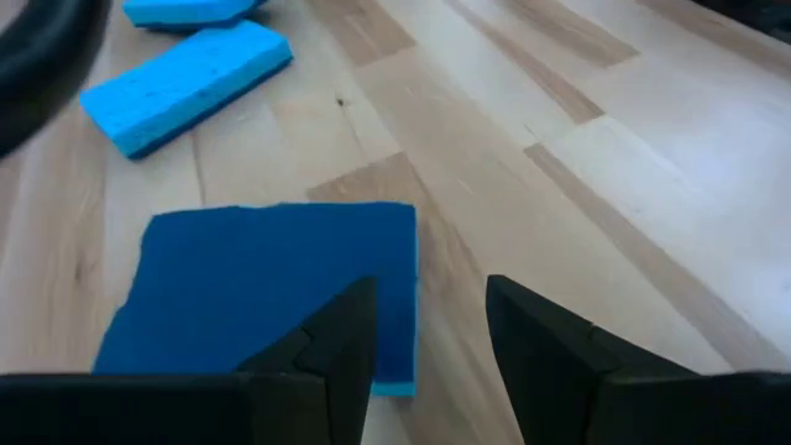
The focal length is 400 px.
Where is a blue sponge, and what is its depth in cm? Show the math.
Position in the image: (166, 94)
Opposite edges: (103, 129), (282, 36)
Size in pixels = √((282 - 103)² + (129 - 36)²) = 202 px
True size ≈ 10.4 cm
Distance from the camera = focal length × true size / size in pixels = 400 × 10.4 / 202 = 20.6 cm
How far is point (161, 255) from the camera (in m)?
0.144
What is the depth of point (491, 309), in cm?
9.9
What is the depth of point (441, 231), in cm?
15.2
